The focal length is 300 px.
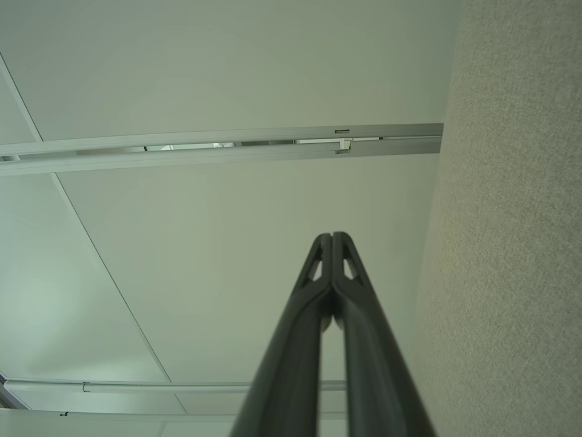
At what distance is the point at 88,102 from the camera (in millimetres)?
566

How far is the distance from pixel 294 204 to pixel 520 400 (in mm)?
488

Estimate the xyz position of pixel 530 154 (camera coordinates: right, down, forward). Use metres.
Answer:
(0.141, -0.038, 0.160)

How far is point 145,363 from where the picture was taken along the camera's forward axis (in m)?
0.988

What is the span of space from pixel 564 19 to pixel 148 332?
1.035 m

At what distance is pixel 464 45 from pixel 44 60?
645 mm

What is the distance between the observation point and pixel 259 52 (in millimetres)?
497

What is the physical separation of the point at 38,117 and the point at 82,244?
0.958 feet

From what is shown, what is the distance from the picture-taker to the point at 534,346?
0.165 metres

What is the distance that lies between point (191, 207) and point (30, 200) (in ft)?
1.187

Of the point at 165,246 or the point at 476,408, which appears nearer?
the point at 476,408

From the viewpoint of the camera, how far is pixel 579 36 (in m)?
0.123

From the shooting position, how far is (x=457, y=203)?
10.21 inches

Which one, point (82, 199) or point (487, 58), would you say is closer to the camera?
point (487, 58)

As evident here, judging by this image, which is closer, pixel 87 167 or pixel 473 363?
pixel 473 363

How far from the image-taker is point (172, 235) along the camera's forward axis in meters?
0.702

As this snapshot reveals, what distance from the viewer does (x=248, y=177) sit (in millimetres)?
609

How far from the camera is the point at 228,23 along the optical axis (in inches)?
19.08

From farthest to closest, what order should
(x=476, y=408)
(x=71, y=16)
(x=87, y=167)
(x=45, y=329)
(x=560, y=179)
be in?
1. (x=45, y=329)
2. (x=87, y=167)
3. (x=71, y=16)
4. (x=476, y=408)
5. (x=560, y=179)

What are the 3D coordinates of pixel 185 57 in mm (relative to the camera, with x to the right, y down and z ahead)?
(-173, -268, 513)

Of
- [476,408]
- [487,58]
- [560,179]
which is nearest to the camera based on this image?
[560,179]

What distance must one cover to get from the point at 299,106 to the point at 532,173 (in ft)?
1.413

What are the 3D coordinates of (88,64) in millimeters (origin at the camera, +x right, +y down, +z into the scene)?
(-336, -258, 525)
